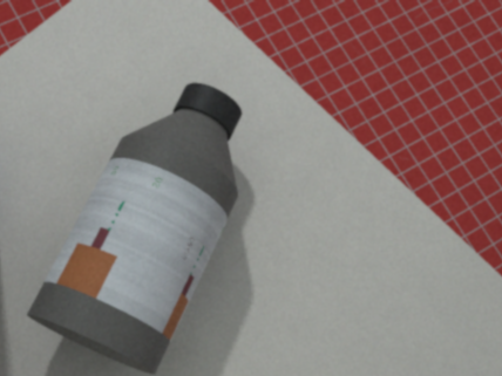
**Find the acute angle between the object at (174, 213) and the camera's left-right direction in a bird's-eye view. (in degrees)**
66 degrees

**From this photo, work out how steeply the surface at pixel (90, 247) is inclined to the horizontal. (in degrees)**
31 degrees

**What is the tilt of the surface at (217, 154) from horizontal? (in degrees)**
48 degrees

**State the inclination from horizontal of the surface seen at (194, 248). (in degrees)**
50 degrees

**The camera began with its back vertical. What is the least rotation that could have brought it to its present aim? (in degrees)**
70 degrees

